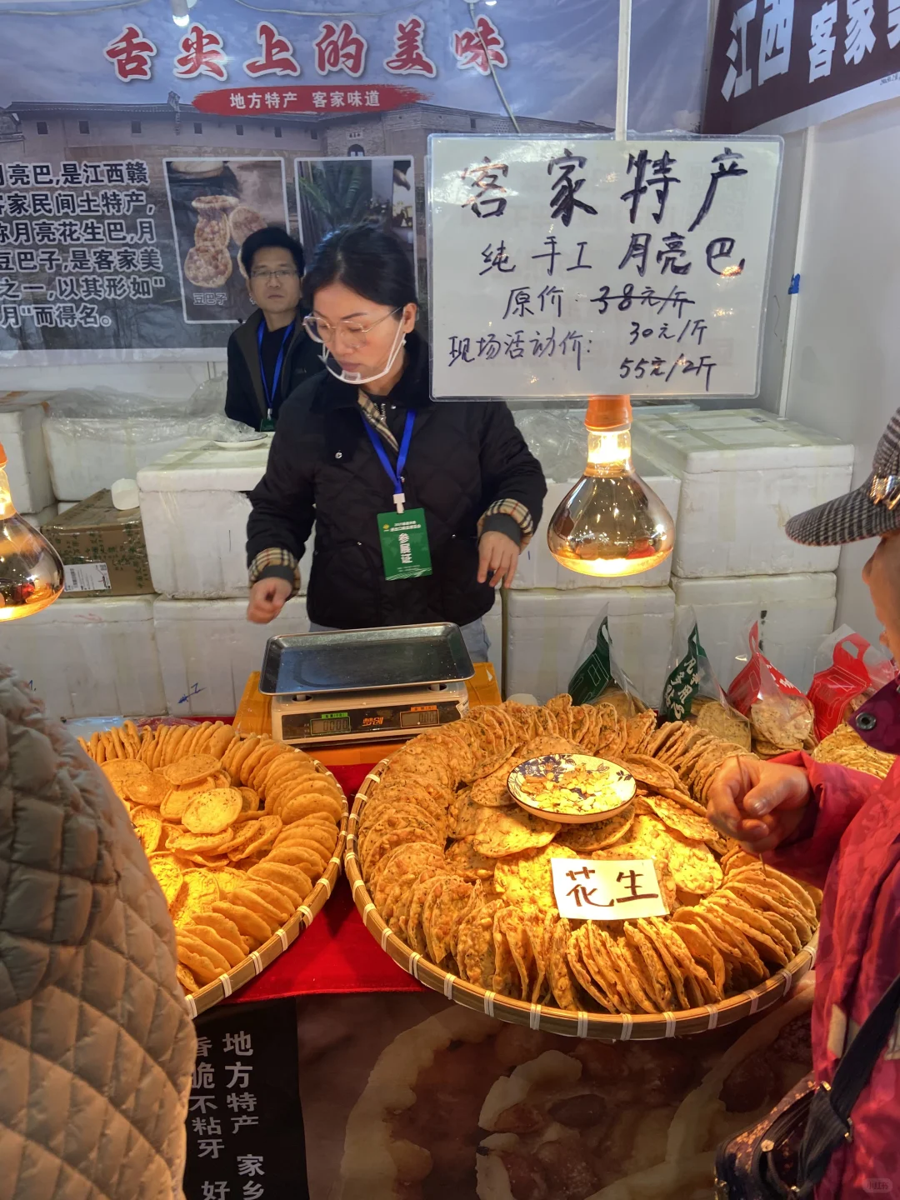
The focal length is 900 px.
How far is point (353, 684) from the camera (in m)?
1.468
